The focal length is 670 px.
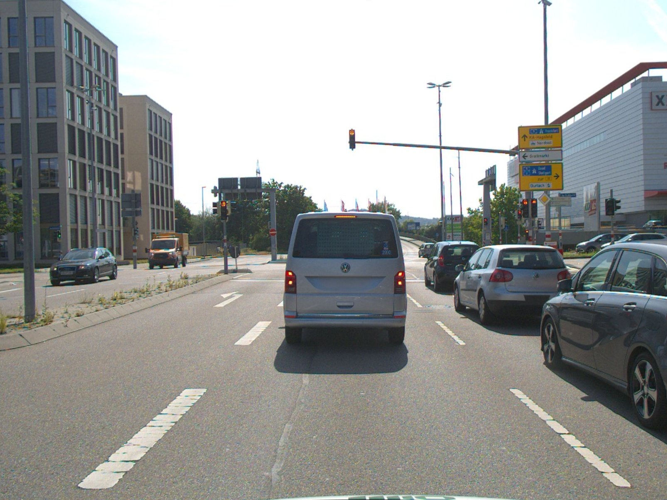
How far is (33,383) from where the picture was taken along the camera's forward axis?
756cm

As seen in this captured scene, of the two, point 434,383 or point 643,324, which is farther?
point 434,383

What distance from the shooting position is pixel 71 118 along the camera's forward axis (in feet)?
245

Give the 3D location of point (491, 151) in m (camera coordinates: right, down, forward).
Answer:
(7.24, -4.30, 30.54)

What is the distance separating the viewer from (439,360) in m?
8.85

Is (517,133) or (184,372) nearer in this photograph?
(184,372)

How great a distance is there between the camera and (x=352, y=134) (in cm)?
3022

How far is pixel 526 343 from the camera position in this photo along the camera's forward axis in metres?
10.3

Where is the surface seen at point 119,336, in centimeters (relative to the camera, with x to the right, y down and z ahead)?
(-351, 136, 1124)

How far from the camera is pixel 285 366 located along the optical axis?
849 cm

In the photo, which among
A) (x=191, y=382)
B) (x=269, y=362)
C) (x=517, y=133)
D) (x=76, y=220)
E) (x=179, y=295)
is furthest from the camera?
(x=76, y=220)

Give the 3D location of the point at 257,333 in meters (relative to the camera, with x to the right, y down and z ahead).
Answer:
(-1.29, 1.35, 11.49)

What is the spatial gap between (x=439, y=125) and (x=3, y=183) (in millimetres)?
46324

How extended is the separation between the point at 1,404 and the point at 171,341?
4.08 metres

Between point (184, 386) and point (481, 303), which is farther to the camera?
point (481, 303)

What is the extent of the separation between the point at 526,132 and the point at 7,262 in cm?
6029

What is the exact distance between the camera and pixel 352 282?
32.3 feet

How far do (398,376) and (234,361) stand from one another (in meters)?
2.33

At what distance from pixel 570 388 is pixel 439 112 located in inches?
2058

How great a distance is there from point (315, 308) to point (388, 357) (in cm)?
132

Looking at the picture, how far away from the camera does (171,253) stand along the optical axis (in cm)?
5032

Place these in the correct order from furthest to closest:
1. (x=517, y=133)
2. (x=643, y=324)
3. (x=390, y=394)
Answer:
1. (x=517, y=133)
2. (x=390, y=394)
3. (x=643, y=324)

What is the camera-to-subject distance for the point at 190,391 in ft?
23.4
